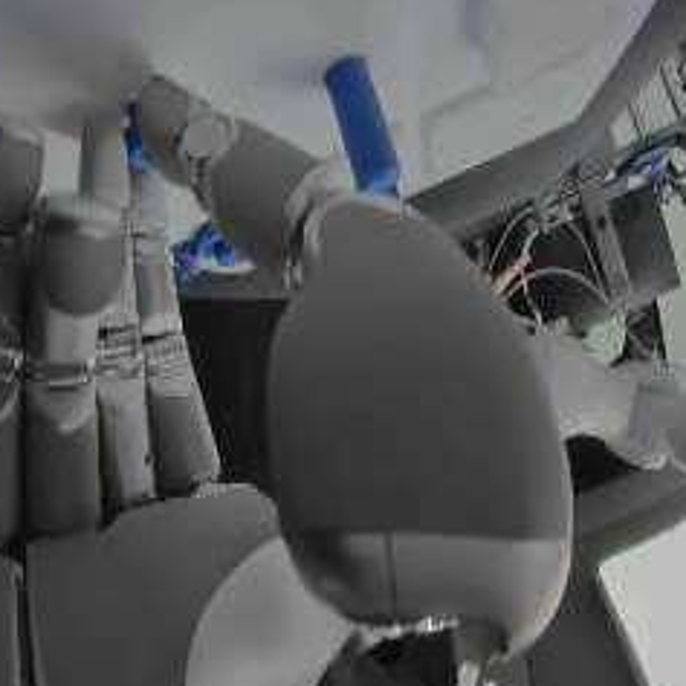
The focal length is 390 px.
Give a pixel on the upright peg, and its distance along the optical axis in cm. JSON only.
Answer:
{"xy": [360, 125], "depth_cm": 12.1}

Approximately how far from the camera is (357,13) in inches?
4.47

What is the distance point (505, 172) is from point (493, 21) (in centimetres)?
32.3

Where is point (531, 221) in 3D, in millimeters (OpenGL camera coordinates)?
(667, 306, -1286)

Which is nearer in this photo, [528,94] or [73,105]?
[73,105]

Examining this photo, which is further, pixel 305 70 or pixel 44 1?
pixel 305 70

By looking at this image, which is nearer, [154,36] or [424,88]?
[154,36]

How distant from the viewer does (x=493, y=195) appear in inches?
21.62

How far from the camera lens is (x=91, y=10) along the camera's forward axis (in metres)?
0.07

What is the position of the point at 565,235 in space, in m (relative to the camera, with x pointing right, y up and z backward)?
(0.813, 0.268, -1.303)

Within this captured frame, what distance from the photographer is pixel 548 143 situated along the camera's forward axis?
38.6cm

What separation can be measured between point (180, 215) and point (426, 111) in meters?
0.16

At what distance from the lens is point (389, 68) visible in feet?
0.50

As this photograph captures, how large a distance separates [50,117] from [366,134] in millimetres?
106

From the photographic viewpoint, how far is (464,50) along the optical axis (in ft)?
0.53

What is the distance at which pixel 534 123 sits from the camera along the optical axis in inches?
11.55

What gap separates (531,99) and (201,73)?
0.23 metres

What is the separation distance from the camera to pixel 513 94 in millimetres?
218
